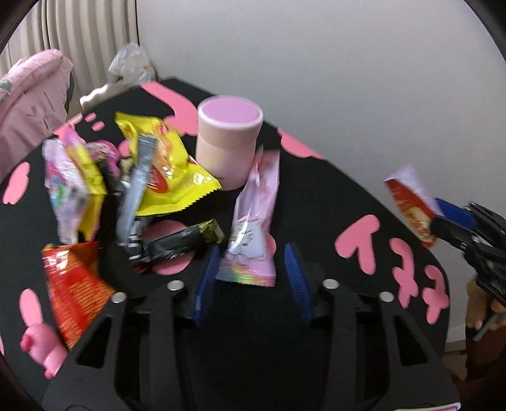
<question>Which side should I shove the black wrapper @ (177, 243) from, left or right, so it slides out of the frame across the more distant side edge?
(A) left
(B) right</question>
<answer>A</answer>
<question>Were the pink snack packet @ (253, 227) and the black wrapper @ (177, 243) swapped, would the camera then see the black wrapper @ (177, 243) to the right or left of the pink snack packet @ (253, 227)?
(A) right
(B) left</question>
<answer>A</answer>
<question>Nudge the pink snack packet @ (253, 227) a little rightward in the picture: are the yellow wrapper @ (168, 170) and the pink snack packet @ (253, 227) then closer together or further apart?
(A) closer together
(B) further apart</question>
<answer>B</answer>
